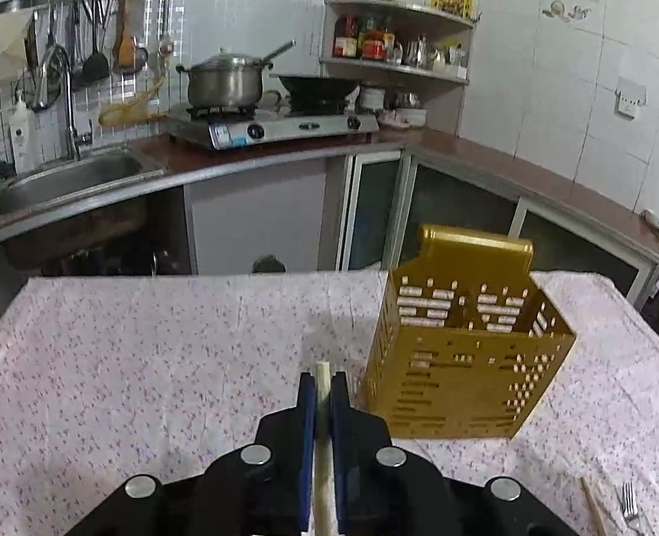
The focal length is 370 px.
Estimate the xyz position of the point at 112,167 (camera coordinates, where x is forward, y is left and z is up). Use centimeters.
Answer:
(91.7, 62.9, 30.7)

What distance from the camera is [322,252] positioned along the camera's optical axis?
149.8 centimetres

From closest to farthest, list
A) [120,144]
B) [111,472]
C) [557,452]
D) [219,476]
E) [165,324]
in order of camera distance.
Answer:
[219,476] < [111,472] < [557,452] < [165,324] < [120,144]

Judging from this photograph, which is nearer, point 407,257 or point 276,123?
point 276,123

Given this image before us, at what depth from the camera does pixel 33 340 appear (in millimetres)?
329

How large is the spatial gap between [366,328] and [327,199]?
1.002m

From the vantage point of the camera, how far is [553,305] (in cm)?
28.5

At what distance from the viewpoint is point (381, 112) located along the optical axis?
5.924ft

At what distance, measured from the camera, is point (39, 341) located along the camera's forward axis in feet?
1.085

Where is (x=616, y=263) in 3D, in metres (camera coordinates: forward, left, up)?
(0.949, -0.951, 0.034)

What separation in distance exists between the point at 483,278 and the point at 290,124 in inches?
38.08

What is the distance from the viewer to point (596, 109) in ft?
4.066

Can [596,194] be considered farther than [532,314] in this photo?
Yes

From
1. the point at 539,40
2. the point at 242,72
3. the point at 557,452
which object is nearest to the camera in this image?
the point at 557,452

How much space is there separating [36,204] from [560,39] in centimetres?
207.9

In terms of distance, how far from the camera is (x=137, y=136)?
3.974 feet

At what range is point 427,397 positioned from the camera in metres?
0.274

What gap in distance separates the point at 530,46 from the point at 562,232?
1.003 m

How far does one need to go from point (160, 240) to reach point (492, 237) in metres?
1.077

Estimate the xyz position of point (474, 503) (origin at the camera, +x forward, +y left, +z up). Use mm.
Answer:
(64, -32, -50)

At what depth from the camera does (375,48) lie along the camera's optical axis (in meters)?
1.550

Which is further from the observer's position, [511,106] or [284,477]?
[511,106]

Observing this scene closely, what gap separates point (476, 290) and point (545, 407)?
0.177 m
